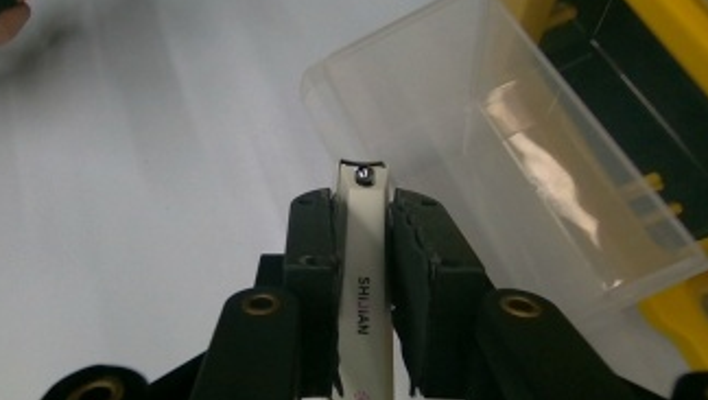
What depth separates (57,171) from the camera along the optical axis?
0.288m

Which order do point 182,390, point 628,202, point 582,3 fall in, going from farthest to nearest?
1. point 582,3
2. point 628,202
3. point 182,390

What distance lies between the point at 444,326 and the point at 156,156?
0.257 metres

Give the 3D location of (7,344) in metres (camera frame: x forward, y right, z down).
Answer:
(0.255, -0.197, 0.083)

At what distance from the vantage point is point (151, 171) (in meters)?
0.282

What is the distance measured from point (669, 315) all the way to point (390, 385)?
0.177m

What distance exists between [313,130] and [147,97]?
0.382ft

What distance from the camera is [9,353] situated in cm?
25.3

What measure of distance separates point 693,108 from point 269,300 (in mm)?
225

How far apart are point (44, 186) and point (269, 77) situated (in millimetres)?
160

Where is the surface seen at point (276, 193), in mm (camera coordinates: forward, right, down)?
(270, -45, -4)

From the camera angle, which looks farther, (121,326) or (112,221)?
(112,221)

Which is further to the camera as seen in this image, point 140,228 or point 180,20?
point 180,20

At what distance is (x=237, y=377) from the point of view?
54 mm

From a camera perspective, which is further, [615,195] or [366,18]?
[366,18]

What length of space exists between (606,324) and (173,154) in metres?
0.250

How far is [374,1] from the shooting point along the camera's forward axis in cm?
30.8

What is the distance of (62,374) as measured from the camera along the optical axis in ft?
0.811

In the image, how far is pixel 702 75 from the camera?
0.147 meters

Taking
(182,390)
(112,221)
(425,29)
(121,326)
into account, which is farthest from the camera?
(112,221)

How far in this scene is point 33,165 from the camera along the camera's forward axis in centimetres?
29.2

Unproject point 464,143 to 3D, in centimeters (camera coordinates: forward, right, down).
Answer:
(26.0, 5.9, -3.1)

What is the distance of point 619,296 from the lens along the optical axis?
0.454 feet
